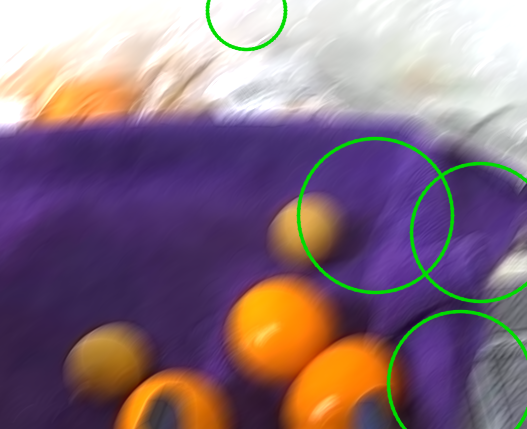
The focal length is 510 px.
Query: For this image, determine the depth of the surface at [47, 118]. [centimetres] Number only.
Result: 29.2
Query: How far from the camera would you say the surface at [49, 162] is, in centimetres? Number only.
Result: 26.7
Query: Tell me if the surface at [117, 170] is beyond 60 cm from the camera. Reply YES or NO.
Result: NO
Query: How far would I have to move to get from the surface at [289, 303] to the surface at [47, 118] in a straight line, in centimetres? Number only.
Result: 21.7
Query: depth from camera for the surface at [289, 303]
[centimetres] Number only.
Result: 15.3
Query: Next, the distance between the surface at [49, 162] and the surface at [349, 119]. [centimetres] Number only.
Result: 16.4
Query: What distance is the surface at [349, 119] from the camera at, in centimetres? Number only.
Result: 23.4
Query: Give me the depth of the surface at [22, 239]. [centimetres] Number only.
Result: 23.8
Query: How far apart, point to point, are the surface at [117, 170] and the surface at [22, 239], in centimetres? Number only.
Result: 6.1
